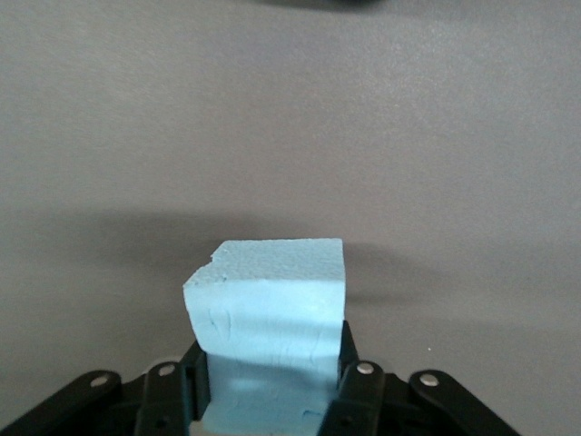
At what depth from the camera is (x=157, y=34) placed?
0.622ft

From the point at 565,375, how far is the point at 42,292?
0.335 meters

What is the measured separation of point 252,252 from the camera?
0.161m

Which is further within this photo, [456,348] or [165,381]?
[456,348]

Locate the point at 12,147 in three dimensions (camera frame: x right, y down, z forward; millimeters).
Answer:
(-161, -41, 200)

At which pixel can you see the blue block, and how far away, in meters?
(267, 303), 0.126 meters

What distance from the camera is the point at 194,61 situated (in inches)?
7.56

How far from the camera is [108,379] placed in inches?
4.32

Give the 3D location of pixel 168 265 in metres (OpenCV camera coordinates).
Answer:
(-0.075, 0.028, 0.212)

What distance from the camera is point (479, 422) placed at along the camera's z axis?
89 mm

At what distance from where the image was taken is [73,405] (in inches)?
3.82

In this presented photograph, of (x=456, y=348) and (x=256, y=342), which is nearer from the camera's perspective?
(x=256, y=342)

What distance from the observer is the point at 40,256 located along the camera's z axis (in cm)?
21.1

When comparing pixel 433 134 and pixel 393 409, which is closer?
pixel 393 409

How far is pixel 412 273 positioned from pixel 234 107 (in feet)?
0.470

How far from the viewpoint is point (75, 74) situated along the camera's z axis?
0.193 meters

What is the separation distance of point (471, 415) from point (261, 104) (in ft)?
0.553

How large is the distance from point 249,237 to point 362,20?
0.136m
